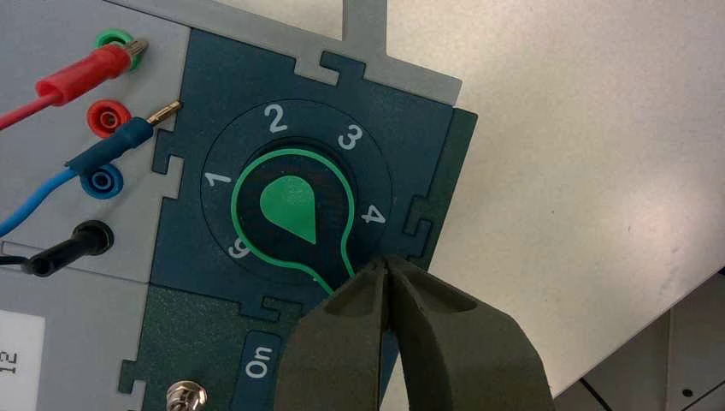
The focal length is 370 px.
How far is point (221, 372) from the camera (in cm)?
16.2
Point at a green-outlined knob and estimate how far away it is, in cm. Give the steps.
Position in the image: (292, 205)
Edges: (237, 180), (349, 235)
Apparent size = √((349 − 237)² + (235 − 180)²) = 125 px
Actual size ≈ 4.2 cm
Distance from the camera = focal length × actual size / apparent size = 370 × 4.2 / 125 = 12.4 cm
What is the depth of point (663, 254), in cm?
27.1
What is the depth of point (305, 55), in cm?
13.4
